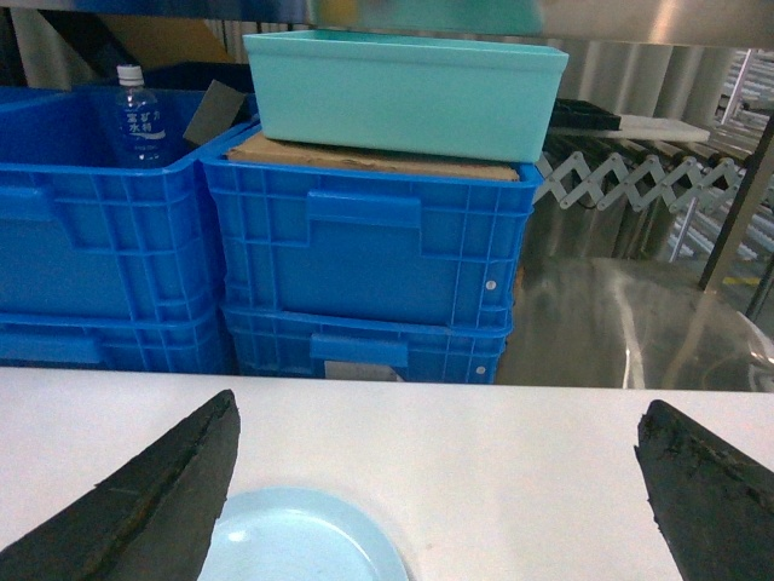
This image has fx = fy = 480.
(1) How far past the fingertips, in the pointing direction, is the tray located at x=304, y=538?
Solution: The tray located at x=304, y=538 is 13.1 cm ahead.
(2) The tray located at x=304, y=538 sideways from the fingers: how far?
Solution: Estimate: 7.4 cm to the left.
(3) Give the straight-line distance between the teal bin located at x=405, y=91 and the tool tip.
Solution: The gap is 43.3 cm.
